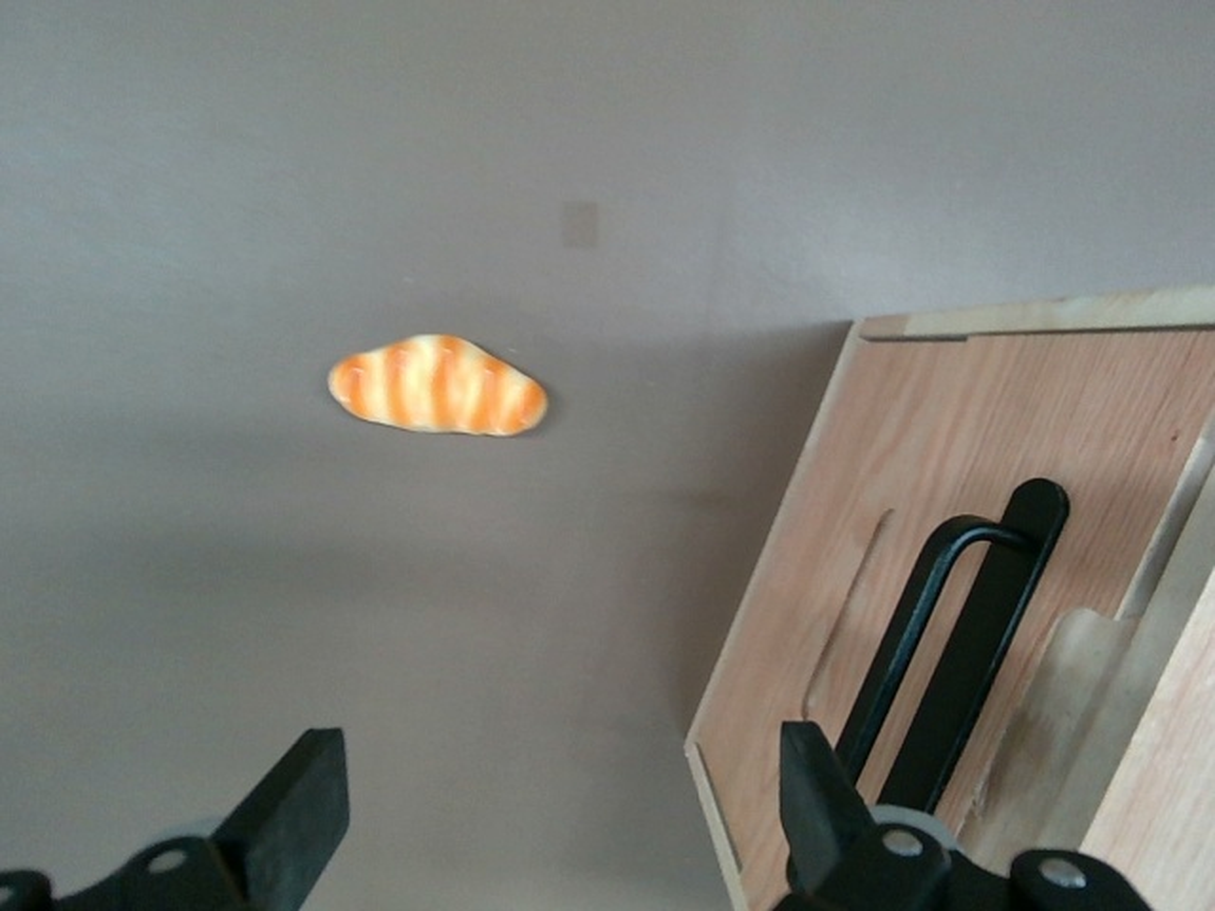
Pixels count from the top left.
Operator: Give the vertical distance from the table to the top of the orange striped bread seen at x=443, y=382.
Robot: 3.8 cm
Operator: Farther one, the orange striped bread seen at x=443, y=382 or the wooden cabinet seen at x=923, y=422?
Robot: The orange striped bread
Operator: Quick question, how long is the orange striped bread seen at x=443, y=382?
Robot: 13.5 cm
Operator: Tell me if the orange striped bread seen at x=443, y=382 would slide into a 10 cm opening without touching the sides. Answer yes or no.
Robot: Yes
